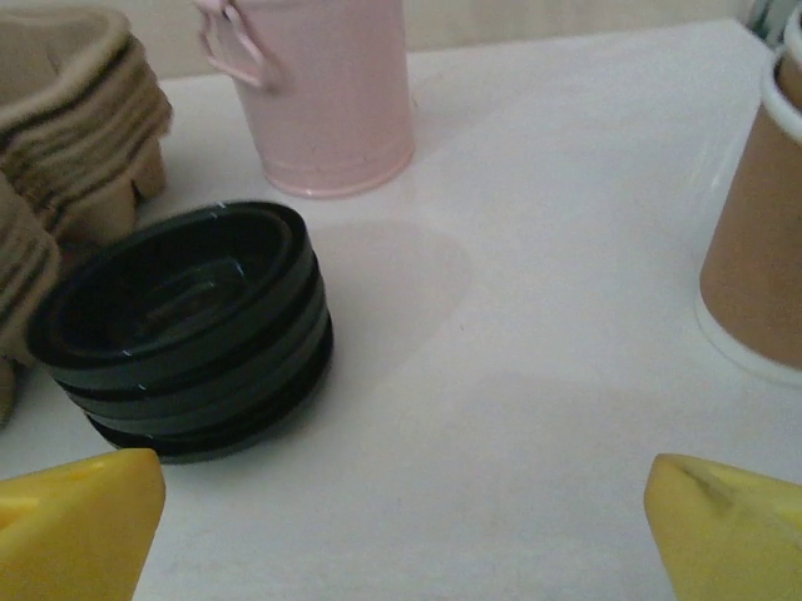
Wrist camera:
From the camera's viewpoint, on which side of the pulp carrier at column 63, row 138 is the pink cup at column 328, row 94 not located: left or right?
[A] right [B] left
=> B
To crop away whatever lies beyond the pulp carrier at column 63, row 138, on the side opposite the pink cup at column 328, row 94, which edge of the image would you trim, left or right?
[A] right [B] left
=> B
